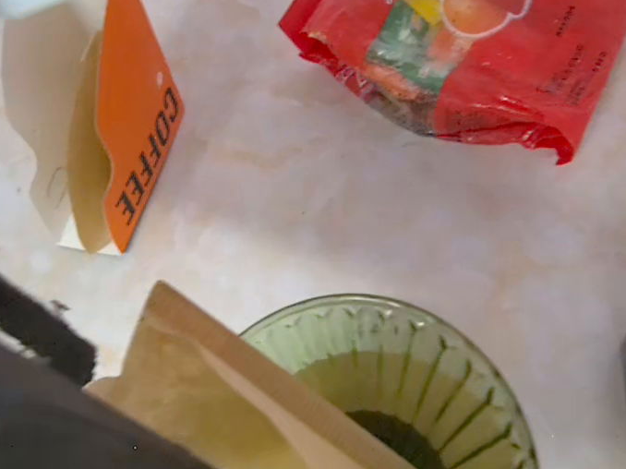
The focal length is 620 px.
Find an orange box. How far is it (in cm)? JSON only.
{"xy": [93, 101], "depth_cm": 33.2}
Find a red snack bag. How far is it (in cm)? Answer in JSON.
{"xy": [463, 8], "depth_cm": 34.1}
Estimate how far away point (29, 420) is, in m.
0.073
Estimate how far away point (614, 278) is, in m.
0.311
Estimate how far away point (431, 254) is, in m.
0.339
